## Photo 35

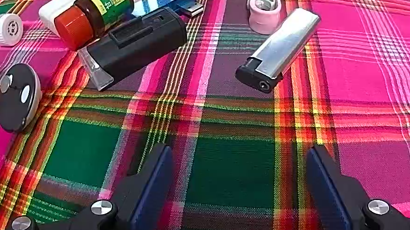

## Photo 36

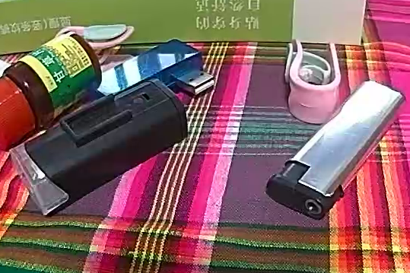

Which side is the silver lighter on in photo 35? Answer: right
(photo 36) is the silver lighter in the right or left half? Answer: right
